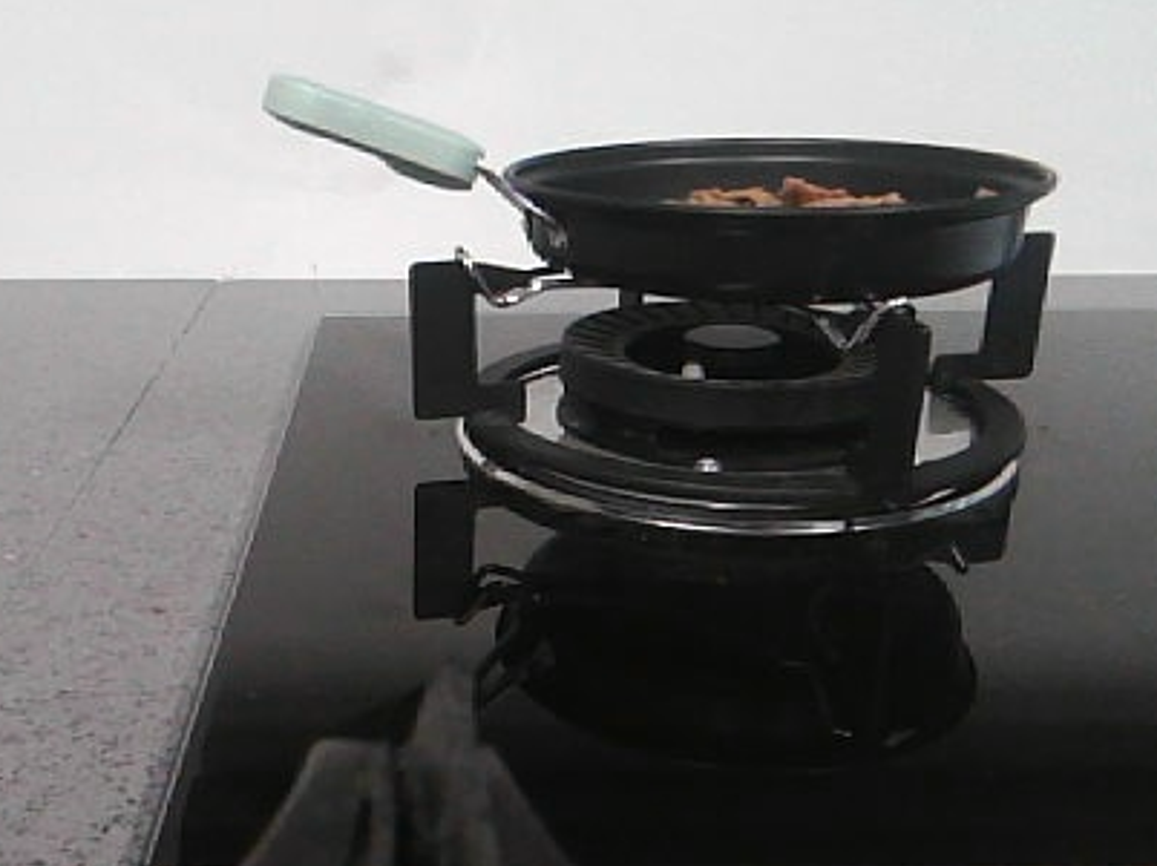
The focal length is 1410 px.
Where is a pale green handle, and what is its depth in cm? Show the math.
Position in the image: (421, 148)
Opposite edges: (270, 88), (475, 170)
Size in pixels = √((475 − 270)² + (170 − 88)²) = 221 px
Real size ≈ 6.1 cm
Depth = focal length × real size ÷ size in pixels = 1410 × 6.1 ÷ 221 = 38.9 cm
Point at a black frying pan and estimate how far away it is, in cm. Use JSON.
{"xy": [605, 211], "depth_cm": 38.6}
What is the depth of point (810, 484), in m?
0.390
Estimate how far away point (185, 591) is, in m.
0.375
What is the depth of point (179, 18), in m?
0.675
